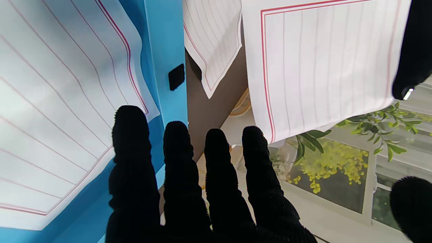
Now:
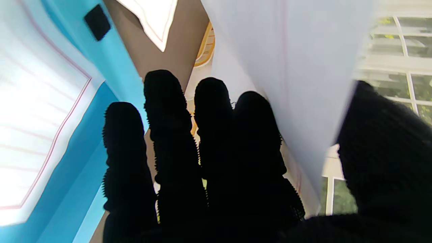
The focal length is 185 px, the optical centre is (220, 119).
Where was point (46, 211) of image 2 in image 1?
[61, 225]
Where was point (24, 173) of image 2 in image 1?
[64, 184]
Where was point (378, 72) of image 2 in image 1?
[423, 174]
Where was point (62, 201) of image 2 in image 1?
[78, 218]
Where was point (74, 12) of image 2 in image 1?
[163, 68]
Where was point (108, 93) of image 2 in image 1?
[154, 126]
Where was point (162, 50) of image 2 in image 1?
[209, 97]
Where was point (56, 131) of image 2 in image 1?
[104, 151]
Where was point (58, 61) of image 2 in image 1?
[131, 95]
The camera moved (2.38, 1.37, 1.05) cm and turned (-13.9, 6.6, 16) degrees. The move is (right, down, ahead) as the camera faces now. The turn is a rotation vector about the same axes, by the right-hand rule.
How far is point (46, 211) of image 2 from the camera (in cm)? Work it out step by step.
In image 1: (61, 225)
Lens distortion: small
With the camera's turn undone = (61, 225) rotated by (13.9, -6.6, -16) degrees = (75, 218)
Shift in x = 75 - 46 = 29 px
Pixels from centre = 75 - 220 = -145 px
Depth = (focal length * move right - pixels from centre * move ahead) / shift = (185 * 2.38 - (-145) * 1.05) / 29 = (440.3 - (-152.25)) / 29 = 592.55 / 29 = 20.4 cm
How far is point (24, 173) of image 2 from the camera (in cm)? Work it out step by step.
In image 1: (64, 184)
Lens distortion: too large to triangulate
Estimated depth: about 16.6 cm
